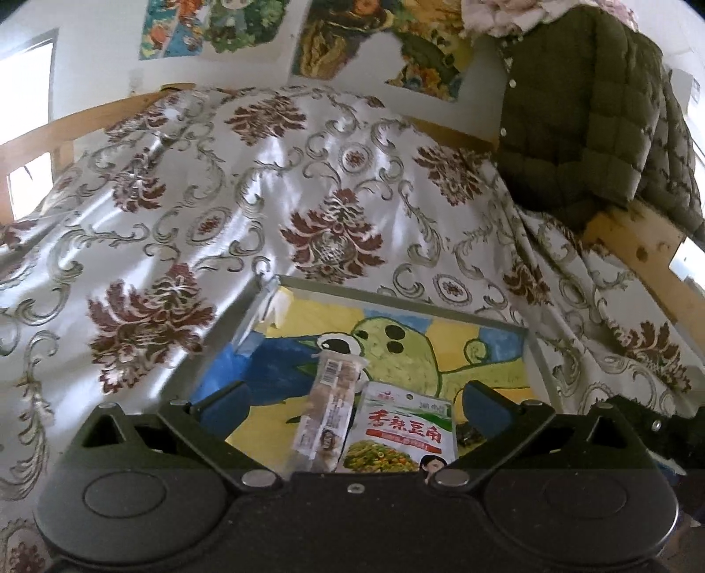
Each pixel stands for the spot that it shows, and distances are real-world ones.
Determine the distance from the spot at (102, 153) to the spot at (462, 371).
710 millimetres

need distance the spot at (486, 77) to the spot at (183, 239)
1025 millimetres

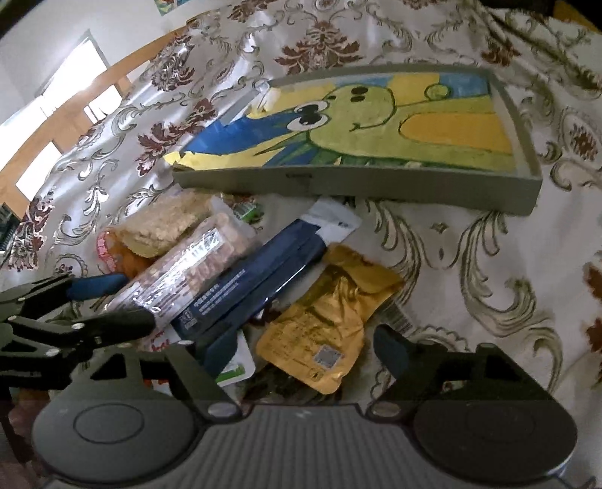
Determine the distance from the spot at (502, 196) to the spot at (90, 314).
367 millimetres

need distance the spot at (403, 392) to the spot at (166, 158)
319 millimetres

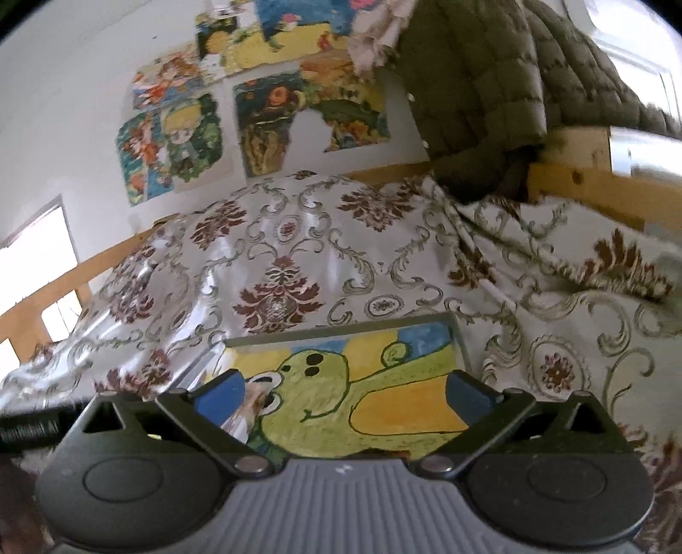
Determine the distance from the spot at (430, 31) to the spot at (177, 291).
848 millimetres

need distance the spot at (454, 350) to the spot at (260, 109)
1047 millimetres

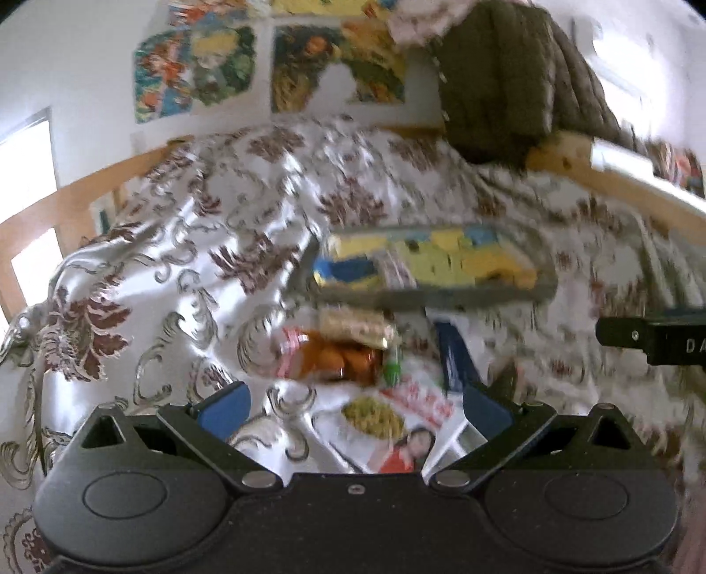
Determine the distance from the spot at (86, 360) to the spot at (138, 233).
281 millimetres

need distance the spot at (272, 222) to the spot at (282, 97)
767 millimetres

